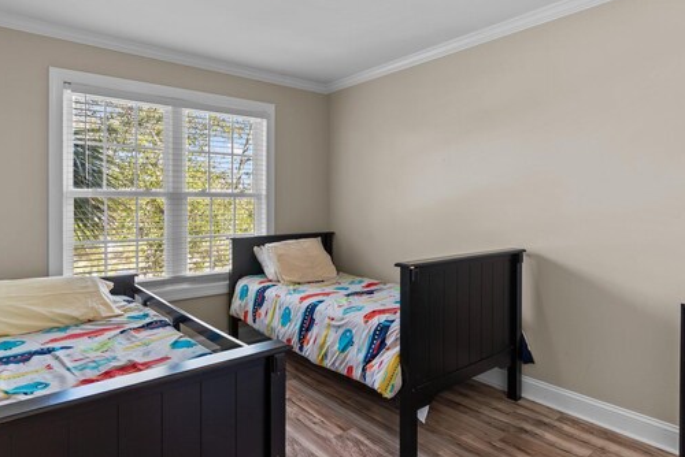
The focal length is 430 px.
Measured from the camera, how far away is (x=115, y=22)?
2647 millimetres

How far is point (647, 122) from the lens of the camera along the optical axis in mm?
2209

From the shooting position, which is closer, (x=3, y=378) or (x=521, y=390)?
(x=3, y=378)

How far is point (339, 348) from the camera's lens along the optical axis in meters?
2.54

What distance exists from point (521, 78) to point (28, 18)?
3132 millimetres

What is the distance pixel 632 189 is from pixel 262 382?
211 cm

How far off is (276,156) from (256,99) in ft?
1.75

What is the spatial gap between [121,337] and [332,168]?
8.47 feet

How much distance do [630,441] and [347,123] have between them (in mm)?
3083

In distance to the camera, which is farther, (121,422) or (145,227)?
(145,227)

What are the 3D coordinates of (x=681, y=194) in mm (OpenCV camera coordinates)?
(1668, -169, 2123)

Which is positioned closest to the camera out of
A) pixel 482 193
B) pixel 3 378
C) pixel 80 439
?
pixel 80 439

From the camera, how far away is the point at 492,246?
9.60 feet

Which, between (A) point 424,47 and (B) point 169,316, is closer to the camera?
(B) point 169,316

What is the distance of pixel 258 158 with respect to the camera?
3801 mm

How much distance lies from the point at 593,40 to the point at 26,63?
3.44m

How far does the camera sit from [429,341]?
2184 millimetres

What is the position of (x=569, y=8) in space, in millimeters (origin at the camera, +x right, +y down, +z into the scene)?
(1317, -1280, 2432)

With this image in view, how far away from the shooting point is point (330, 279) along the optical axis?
3604mm

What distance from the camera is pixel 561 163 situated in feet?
8.35

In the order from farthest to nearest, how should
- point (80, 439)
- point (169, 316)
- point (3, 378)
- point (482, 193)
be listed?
point (482, 193)
point (169, 316)
point (3, 378)
point (80, 439)

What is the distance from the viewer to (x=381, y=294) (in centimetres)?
305

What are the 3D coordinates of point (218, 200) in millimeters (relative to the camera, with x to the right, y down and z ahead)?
(-1048, -243, 3583)
